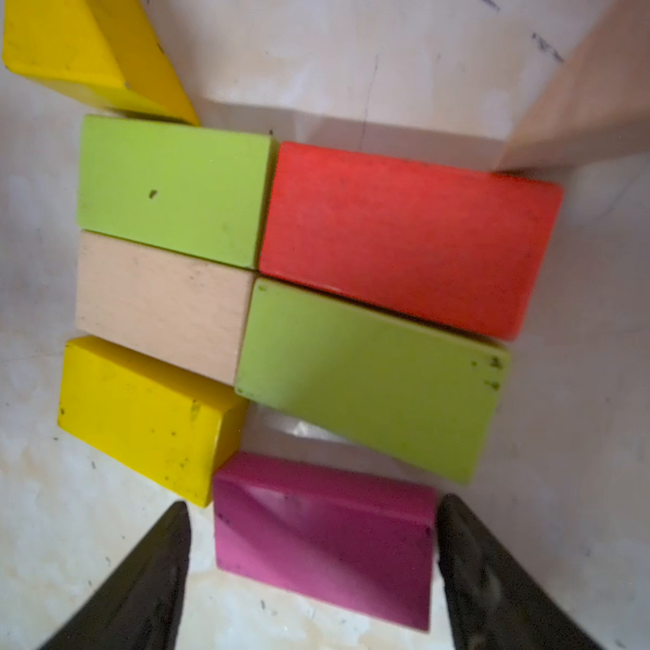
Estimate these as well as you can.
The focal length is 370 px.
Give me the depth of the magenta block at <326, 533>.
9.4 centimeters.

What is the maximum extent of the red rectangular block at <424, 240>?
5.8 centimeters.

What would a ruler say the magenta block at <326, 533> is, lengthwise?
5.9 centimeters.

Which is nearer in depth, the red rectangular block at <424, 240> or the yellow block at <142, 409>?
The red rectangular block.

